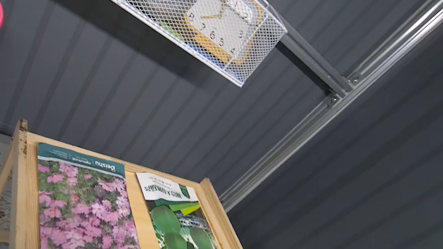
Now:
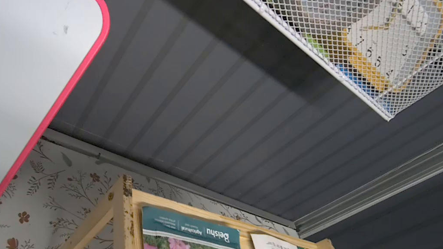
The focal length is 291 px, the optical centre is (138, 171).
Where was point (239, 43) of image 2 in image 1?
[130, 39]
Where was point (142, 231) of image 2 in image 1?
[37, 157]
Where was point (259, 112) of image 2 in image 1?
[160, 97]
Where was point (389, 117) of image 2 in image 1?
[239, 83]
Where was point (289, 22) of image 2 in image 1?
[142, 11]
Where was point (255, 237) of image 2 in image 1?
[140, 174]
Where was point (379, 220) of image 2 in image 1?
[276, 184]
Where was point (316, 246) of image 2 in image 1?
[199, 185]
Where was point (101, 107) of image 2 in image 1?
[24, 102]
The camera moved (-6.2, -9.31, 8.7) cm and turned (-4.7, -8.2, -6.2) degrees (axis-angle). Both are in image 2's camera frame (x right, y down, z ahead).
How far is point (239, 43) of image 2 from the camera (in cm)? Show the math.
Same point in image 1: (130, 39)
Lens distortion: small, but non-square pixels can throw off triangulation
Estimated depth ≈ 43.2 cm
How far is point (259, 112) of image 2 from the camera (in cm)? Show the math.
Same point in image 1: (160, 97)
Lens distortion: small, but non-square pixels can throw off triangulation
Estimated depth ≈ 53.2 cm
